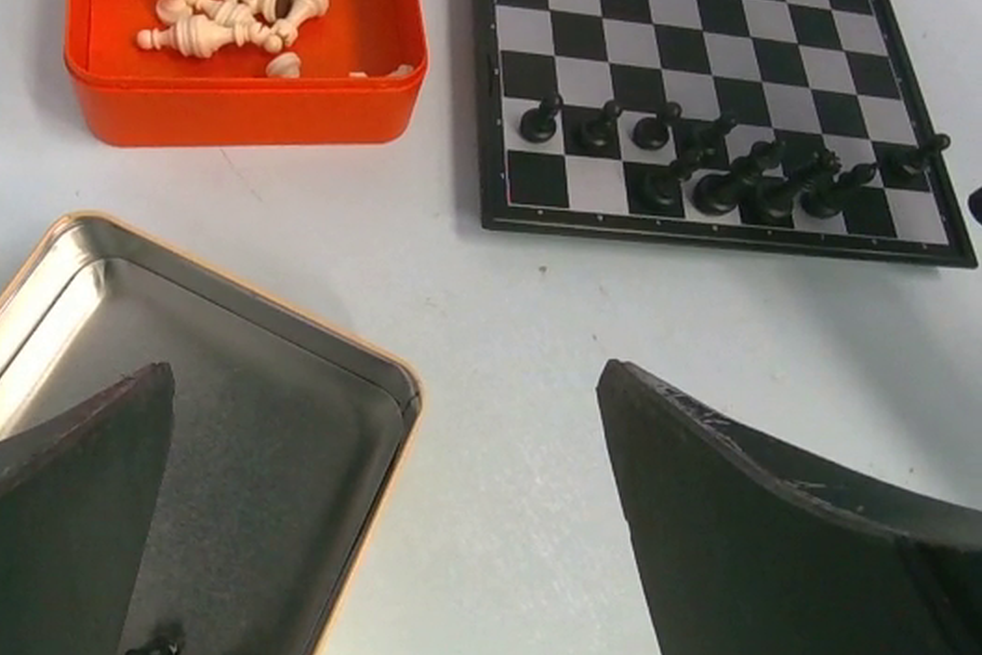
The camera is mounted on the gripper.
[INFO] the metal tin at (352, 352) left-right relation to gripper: left
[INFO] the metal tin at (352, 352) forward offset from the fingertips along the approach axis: 10 centimeters
